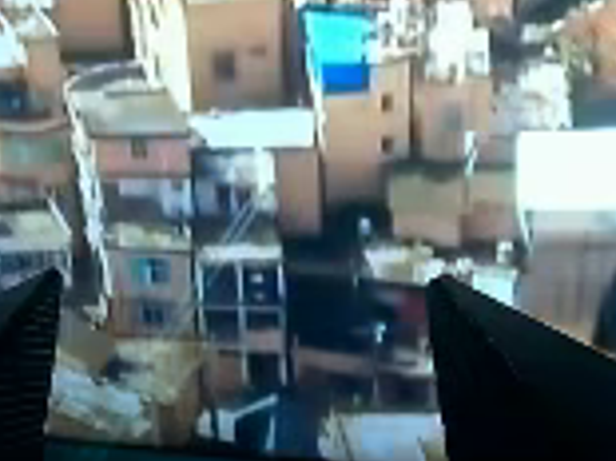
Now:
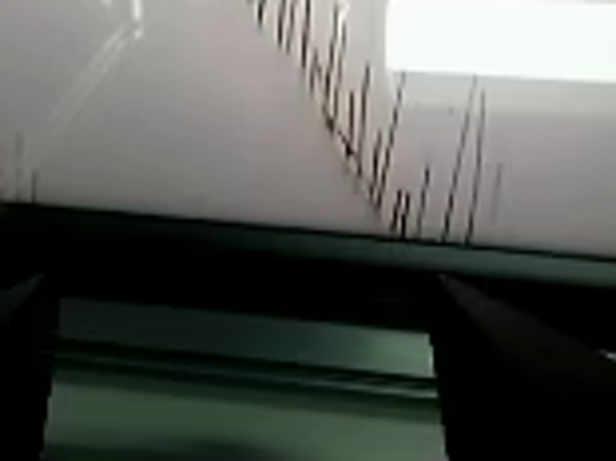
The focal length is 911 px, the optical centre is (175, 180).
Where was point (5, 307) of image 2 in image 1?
on the gripper
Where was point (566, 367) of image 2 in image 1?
on the gripper
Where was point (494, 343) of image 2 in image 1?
on the gripper
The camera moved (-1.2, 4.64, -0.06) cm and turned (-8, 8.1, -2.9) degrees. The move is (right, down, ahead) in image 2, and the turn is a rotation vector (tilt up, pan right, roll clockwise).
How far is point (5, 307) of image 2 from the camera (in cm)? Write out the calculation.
Same point in image 1: it moves with the camera, so can't triangulate
Estimated depth ~ 14.8 cm
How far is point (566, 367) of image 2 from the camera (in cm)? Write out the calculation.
Same point in image 1: it moves with the camera, so can't triangulate
Estimated depth ~ 11.9 cm
